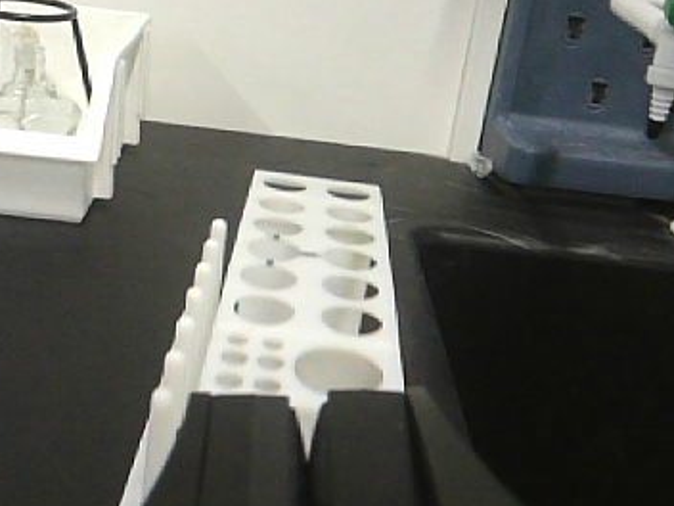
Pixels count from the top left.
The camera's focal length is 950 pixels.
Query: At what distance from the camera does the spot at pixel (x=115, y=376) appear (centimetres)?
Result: Depth: 47.8 centimetres.
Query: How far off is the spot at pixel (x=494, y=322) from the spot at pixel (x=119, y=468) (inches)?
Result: Somewhere around 15.7 inches.
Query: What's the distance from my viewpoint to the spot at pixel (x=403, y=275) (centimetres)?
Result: That's 63.9 centimetres.
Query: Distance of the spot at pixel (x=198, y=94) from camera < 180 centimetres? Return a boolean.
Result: True
